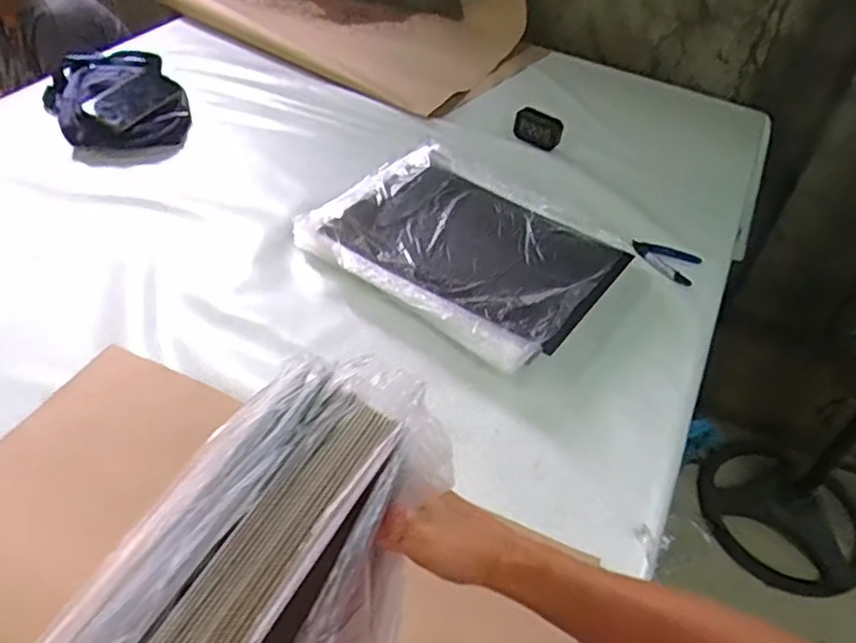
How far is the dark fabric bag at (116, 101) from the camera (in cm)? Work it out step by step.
Edge pixels: (42, 101), (188, 101)
Actual span ~ 26.4 cm
Span in pixels = 188 - 42 = 146 px
Focal length ~ 650 px
Depth = focal length * actual span / span in pixels = 650 * 26.4 / 146 = 117.5 cm
